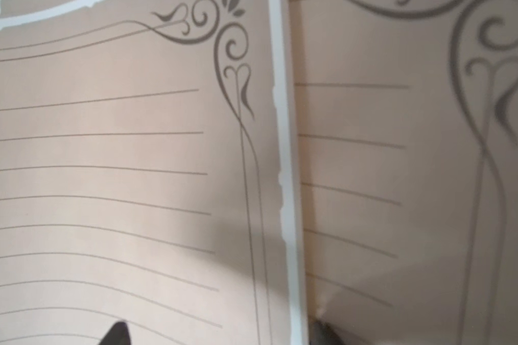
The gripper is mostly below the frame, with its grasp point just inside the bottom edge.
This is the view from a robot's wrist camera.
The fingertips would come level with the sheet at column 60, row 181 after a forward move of 0.05 m.
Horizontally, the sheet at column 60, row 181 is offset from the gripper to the left.
